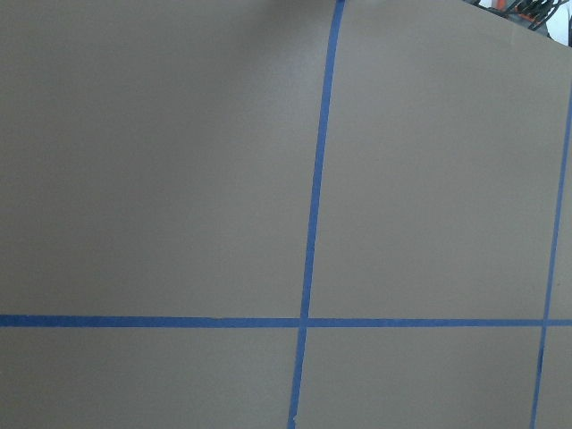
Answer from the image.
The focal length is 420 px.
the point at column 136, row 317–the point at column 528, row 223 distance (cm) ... 52
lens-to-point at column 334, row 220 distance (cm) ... 45
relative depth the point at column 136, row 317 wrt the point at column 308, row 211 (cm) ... -7
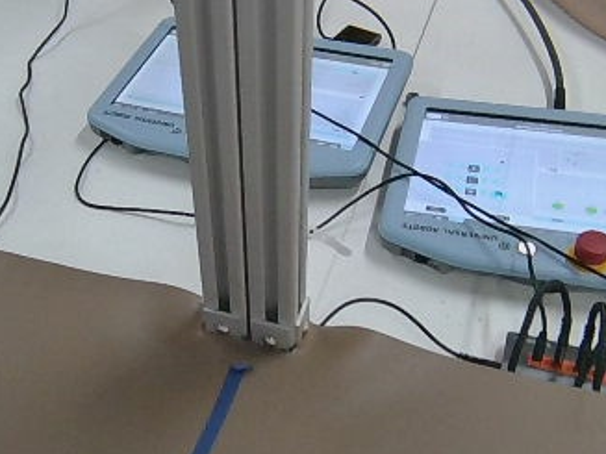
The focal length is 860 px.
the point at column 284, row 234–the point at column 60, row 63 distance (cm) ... 61
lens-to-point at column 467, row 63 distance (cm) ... 99
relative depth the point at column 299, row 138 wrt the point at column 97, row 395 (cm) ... -9
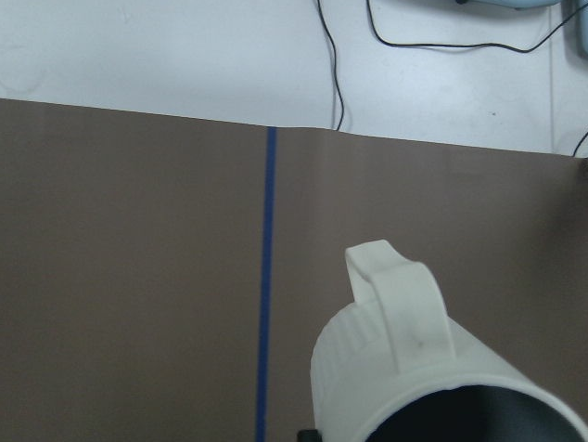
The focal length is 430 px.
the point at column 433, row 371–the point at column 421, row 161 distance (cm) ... 39
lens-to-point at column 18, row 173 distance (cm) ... 43
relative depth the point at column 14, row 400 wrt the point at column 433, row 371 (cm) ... 29
